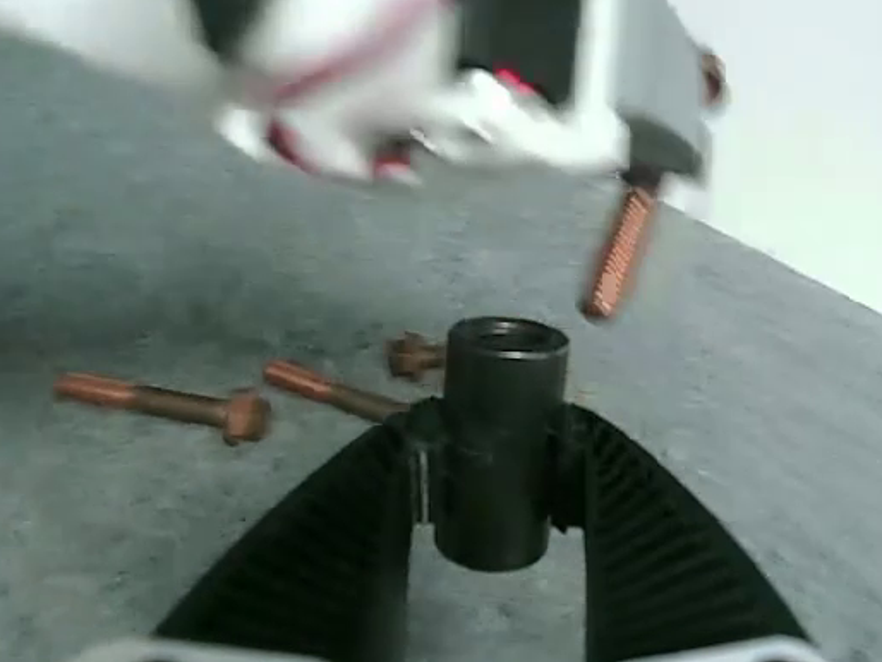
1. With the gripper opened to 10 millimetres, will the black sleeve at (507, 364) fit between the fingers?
no
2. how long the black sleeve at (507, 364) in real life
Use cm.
I'd say 3.9 centimetres.
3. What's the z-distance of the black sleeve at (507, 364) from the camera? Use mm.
The depth is 111 millimetres.
